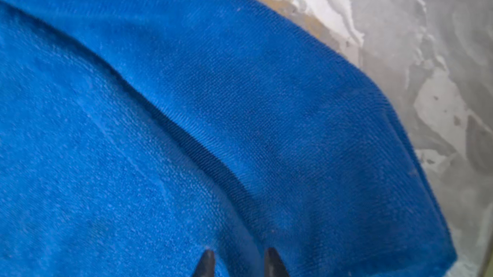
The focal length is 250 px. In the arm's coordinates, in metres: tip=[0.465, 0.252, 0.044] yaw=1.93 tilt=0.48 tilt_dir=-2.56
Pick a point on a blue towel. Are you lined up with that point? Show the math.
Blue towel: pixel (139, 124)
Going straight down, the gripper lands at: (240, 249)
Offset right in the picture ≈ -0.044 m
Offset up in the picture ≈ 0.050 m
Picture right, in the arm's axes = (cos(yaw), sin(yaw)) = (cos(1.93), sin(1.93)) = (-0.352, 0.936)
Picture up, in the arm's axes = (-sin(yaw), cos(yaw)) = (-0.936, -0.352)
Move = offset right × picture right + offset up × picture up = -0.044 × (-0.352, 0.936) + 0.050 × (-0.936, -0.352) = (-0.031, -0.059) m
Goal = tip + move = (0.465, 0.252) + (-0.031, -0.059) = (0.434, 0.193) m
Length of the move = √((-0.031)² + (-0.059)²) = 0.067 m
Lined up (within 0.02 m)? 0.067 ≥ 0.02, so no
